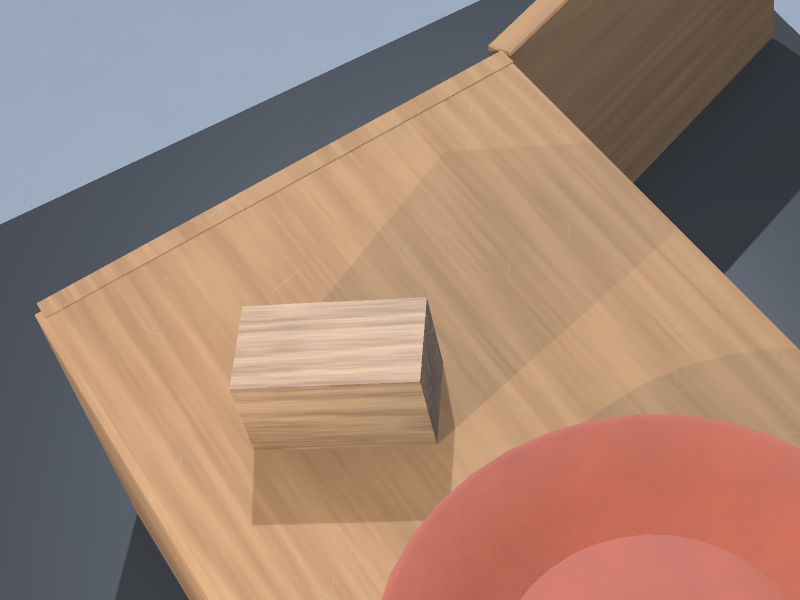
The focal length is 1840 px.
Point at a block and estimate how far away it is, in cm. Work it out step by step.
Location: (338, 374)
Endpoints: (231, 377), (441, 370)
Span in pixels = √((441 − 231)² + (377 − 370)²) = 210 px
Real span ≈ 8.8 cm
Distance from the camera = focal length × real span / span in pixels = 1840 × 8.8 / 210 = 77.1 cm
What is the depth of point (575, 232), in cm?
80.9
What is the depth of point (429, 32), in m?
1.155
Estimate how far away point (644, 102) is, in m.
1.012
